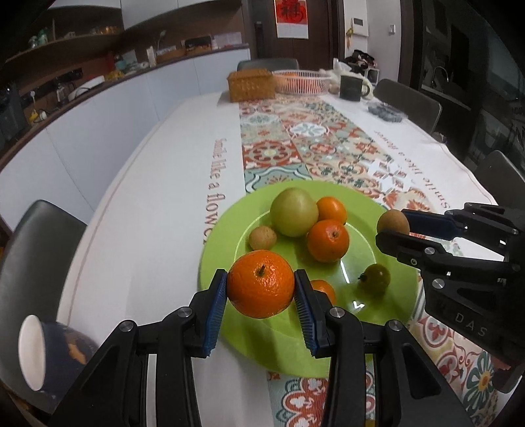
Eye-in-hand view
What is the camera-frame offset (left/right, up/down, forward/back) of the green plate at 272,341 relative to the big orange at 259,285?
Right by 1.0 cm, then down by 6.3 cm, then forward by 4.2 cm.
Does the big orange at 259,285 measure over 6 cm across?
No.
